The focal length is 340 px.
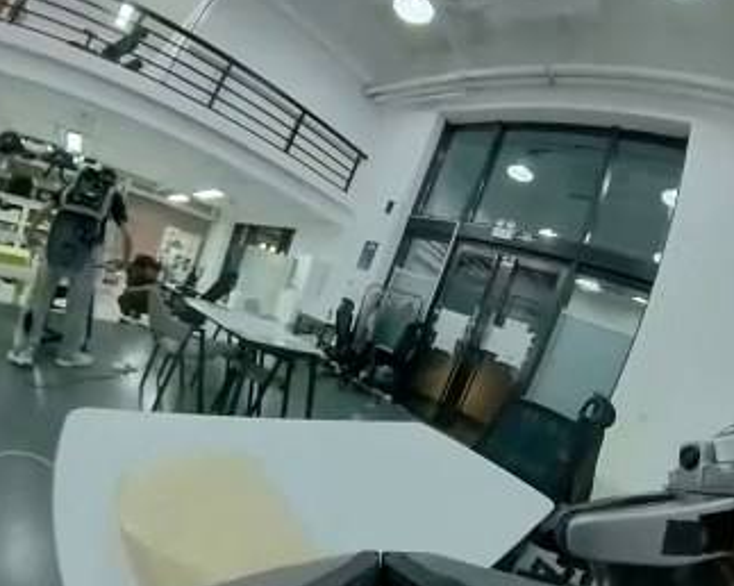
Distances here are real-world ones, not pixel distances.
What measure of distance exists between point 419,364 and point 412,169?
3.12m

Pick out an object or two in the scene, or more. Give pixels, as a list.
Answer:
- balcony railing [103,32]

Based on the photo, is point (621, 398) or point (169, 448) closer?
point (169, 448)

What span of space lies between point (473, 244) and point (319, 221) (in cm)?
290.4

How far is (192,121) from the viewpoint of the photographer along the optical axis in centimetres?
415.4

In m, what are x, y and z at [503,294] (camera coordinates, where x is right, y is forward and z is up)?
(1.760, 4.332, 0.031)

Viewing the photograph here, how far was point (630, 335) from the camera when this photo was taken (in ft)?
10.79

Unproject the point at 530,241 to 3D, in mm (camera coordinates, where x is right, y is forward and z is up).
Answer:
(2073, 4252, 721)

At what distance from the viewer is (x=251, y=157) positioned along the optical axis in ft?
15.89

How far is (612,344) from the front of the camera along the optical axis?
3384 mm

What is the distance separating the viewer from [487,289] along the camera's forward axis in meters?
4.49

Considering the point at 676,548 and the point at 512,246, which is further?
the point at 512,246

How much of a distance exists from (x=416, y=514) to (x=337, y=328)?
419.2 centimetres

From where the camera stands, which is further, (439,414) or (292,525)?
(439,414)

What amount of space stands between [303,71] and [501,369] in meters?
5.37

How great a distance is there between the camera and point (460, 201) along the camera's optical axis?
536.9 cm

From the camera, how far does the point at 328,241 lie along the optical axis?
6.38 meters

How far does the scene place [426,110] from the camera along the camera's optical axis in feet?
18.92
